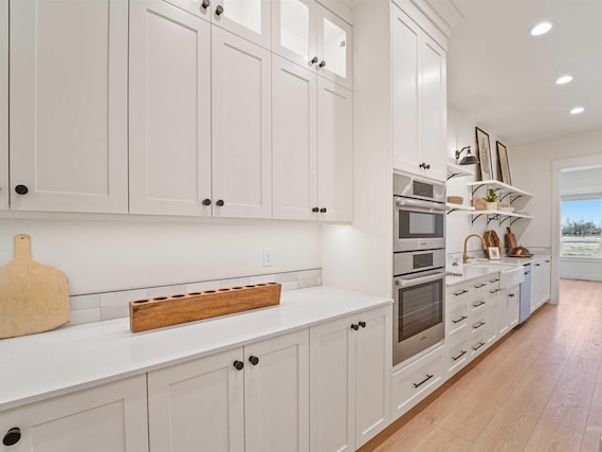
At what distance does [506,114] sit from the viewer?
13.1 ft

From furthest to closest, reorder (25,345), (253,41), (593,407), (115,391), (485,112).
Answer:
(485,112) > (593,407) > (253,41) > (25,345) > (115,391)

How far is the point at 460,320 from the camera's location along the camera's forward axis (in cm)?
248

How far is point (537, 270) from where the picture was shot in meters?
4.30

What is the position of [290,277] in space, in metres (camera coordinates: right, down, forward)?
(-0.07, 0.36, 2.01)

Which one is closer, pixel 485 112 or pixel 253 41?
pixel 253 41

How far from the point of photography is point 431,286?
2.11 meters

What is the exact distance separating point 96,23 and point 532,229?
6.45 meters

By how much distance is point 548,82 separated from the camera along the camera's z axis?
3103 mm

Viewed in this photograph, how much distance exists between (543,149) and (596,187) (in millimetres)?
3421

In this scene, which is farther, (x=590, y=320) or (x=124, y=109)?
(x=590, y=320)

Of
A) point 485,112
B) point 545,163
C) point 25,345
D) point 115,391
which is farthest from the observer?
point 545,163

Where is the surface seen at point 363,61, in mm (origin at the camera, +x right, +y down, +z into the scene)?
(415, -1094, 1926)

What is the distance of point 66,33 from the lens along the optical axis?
3.45 feet

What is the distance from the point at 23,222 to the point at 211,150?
0.82 m

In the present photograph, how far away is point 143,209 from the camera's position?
1190 mm

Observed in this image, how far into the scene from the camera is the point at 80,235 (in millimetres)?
1311

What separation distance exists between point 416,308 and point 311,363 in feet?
3.19

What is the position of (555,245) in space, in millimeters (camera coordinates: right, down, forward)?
(4332, 322, 4932)

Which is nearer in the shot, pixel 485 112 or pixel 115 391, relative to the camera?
pixel 115 391

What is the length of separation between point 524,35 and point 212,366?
3272 mm

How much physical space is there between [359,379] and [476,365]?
1.89 m

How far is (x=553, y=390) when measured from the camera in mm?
2366
